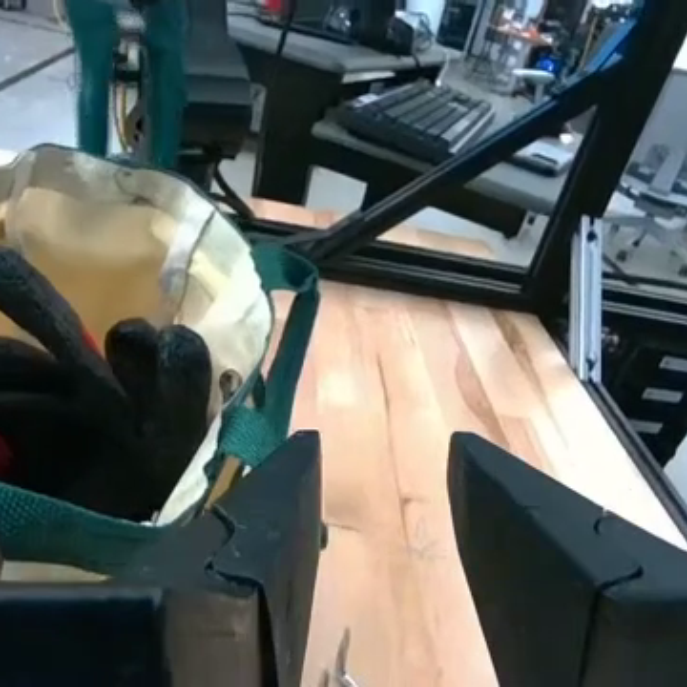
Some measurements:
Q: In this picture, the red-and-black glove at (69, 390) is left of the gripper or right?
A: left
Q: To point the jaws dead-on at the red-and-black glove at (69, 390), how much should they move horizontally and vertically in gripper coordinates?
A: 0.091m left, 0.021m down
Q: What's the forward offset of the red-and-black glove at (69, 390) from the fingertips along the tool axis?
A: 0.076m
